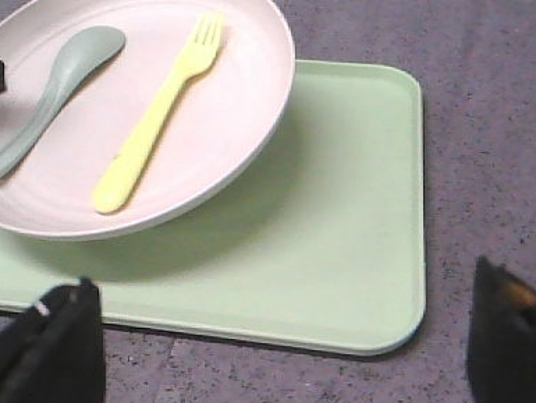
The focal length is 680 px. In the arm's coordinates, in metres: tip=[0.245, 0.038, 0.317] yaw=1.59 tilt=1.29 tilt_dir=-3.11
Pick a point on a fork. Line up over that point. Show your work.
Fork: pixel (159, 119)
Going straight down, the gripper lands: below the image
Error right in the image ≈ -0.083 m
Error up in the image ≈ 0.289 m
Image right, in the arm's axes = (cos(yaw), sin(yaw)) = (cos(1.59), sin(1.59)) = (-0.019, 1.000)
Image up, in the arm's axes = (-sin(yaw), cos(yaw)) = (-1.000, -0.019)
Move = error right × image right + error up × image up = -0.083 × (-0.019, 1.000) + 0.289 × (-1.000, -0.019) = (-0.287, -0.088) m
Goal = tip + move = (0.245, 0.038) + (-0.287, -0.088) = (-0.042, -0.050) m
Length of the move = √((-0.287)² + (-0.088)²) = 0.300 m
Already lined up (within 0.02 m)? 0.300 ≥ 0.02, so no
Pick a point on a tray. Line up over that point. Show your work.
Tray: pixel (343, 241)
Going straight down, the gripper lands: below the image
Error right in the image ≈ 0.029 m
Error up in the image ≈ 0.218 m
Image right, in the arm's axes = (cos(yaw), sin(yaw)) = (cos(1.59), sin(1.59)) = (-0.019, 1.000)
Image up, in the arm's axes = (-sin(yaw), cos(yaw)) = (-1.000, -0.019)
Move = error right × image right + error up × image up = 0.029 × (-0.019, 1.000) + 0.218 × (-1.000, -0.019) = (-0.219, 0.025) m
Goal = tip + move = (0.245, 0.038) + (-0.219, 0.025) = (0.026, 0.063) m
Length of the move = √((-0.219)² + 0.025²) = 0.220 m
Already lined up (within 0.02 m)? 0.220 ≥ 0.02, so no
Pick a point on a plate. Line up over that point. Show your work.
Plate: pixel (233, 59)
Going straight down, the gripper lands: below the image
Error right in the image ≈ -0.035 m
Error up in the image ≈ 0.325 m
Image right, in the arm's axes = (cos(yaw), sin(yaw)) = (cos(1.59), sin(1.59)) = (-0.019, 1.000)
Image up, in the arm's axes = (-sin(yaw), cos(yaw)) = (-1.000, -0.019)
Move = error right × image right + error up × image up = -0.035 × (-0.019, 1.000) + 0.325 × (-1.000, -0.019) = (-0.324, -0.041) m
Goal = tip + move = (0.245, 0.038) + (-0.324, -0.041) = (-0.079, -0.003) m
Length of the move = √((-0.324)² + (-0.041)²) = 0.327 m
Already lined up (within 0.02 m)? 0.327 ≥ 0.02, so no
